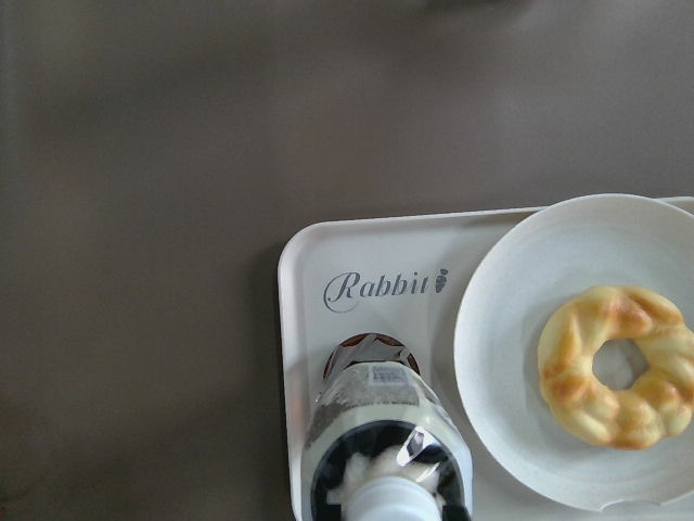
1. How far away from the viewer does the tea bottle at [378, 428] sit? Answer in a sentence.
I'd say 7.4 inches.
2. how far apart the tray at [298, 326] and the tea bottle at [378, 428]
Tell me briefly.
Around 6.7 inches.
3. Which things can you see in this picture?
I can see a ring-shaped baked item on a round plate, a bottle with a white cap, and a tray, all on a dark surface.
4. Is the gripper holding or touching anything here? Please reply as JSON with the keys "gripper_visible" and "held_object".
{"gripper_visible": false, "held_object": null}
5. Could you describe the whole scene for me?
A pale tray with the word "Rabbit" printed near its corner sits on a plain grey-brown surface. On it are a white-capped bottle and a round white plate holding a golden, ring-shaped baked item. The left and upper parts of the view are mostly bare surface.
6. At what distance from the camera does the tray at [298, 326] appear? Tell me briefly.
13.8 inches, roughly.
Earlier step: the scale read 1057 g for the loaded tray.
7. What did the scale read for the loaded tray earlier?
The scale read 1057 g for the loaded tray.
